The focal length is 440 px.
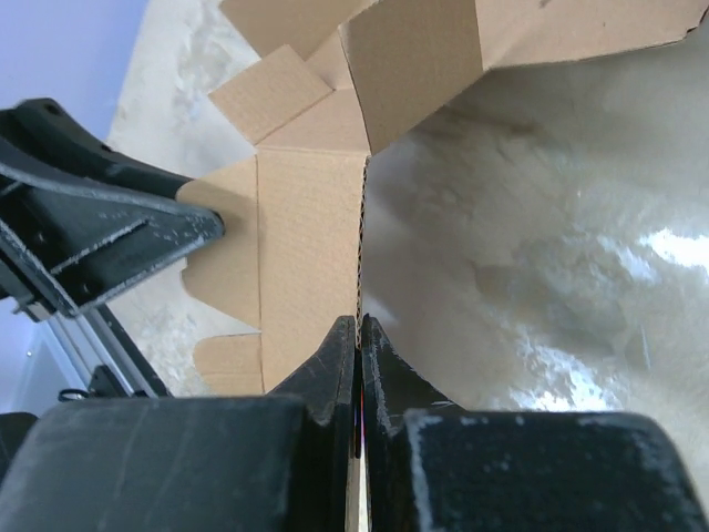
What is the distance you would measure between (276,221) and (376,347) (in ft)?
0.356

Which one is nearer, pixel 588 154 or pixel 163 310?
pixel 588 154

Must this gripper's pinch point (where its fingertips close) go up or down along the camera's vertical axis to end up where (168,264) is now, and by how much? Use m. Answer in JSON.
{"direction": "up", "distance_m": 0.022}

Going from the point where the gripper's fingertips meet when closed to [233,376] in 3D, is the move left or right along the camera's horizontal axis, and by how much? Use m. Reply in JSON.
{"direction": "left", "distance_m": 0.070}

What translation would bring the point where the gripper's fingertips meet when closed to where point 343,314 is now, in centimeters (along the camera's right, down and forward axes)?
(-0.6, -0.2, 1.4)

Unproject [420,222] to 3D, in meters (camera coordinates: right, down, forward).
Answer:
(0.037, -0.033, 0.281)

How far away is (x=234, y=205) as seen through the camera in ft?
0.726

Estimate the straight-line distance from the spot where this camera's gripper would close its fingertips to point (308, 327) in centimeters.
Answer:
4.5

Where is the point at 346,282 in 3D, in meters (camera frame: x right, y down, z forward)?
(-0.006, 0.003, 0.160)

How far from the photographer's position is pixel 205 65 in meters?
0.416

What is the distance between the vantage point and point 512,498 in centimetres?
3.0

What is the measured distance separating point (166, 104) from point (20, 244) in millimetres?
315

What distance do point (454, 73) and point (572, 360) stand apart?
161mm

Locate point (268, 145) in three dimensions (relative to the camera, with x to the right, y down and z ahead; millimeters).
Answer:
(-43, -58, 199)

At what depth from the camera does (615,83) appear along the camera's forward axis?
0.219 meters

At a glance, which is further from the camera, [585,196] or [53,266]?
[585,196]

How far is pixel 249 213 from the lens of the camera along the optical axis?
219mm

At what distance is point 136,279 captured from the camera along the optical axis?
20.8cm

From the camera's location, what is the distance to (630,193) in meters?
0.215

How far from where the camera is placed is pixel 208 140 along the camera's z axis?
0.409 meters

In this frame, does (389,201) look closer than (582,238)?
No

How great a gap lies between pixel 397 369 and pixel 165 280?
1.326ft

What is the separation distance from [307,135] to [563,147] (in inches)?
5.51

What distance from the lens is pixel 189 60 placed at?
431mm

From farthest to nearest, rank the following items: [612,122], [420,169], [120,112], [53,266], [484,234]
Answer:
[120,112], [420,169], [484,234], [612,122], [53,266]

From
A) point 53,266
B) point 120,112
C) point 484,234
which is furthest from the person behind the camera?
point 120,112

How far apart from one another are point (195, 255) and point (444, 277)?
146mm
